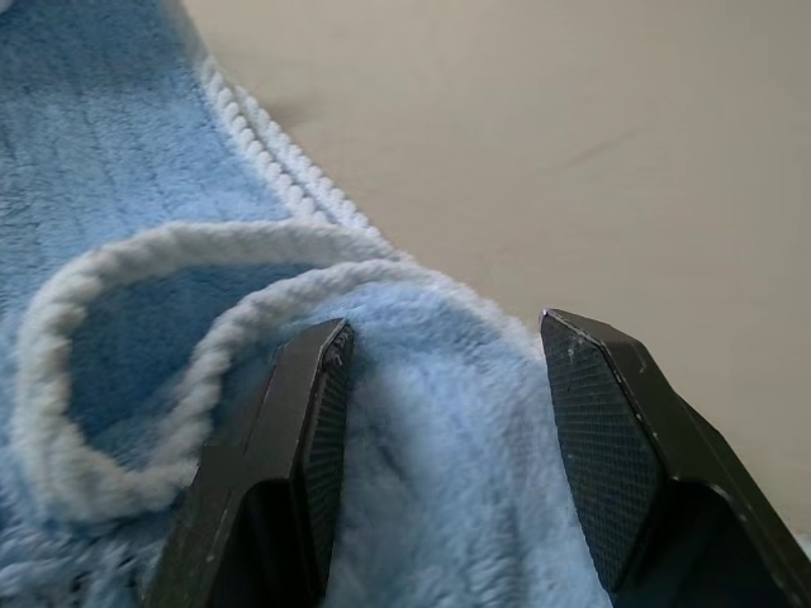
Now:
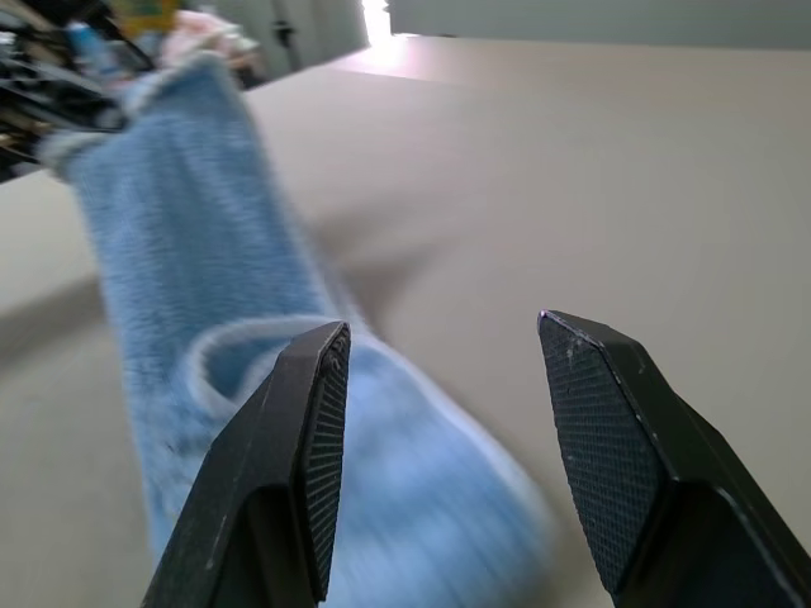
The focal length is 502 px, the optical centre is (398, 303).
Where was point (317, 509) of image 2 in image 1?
on the gripper
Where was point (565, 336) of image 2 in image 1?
on the gripper
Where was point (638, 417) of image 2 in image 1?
on the gripper
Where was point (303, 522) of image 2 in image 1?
on the gripper
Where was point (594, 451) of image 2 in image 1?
on the gripper
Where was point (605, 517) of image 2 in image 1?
on the gripper
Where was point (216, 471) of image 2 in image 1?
on the gripper
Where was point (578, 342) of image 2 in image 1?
on the gripper
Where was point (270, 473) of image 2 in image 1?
on the gripper
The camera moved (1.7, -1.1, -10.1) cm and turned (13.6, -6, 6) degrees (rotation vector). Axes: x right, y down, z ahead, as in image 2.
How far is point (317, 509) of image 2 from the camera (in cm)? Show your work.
In image 1: it moves with the camera, so can't triangulate
Depth by eye: about 6.8 cm
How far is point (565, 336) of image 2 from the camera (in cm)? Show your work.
In image 1: it moves with the camera, so can't triangulate
Depth by eye: about 9.1 cm
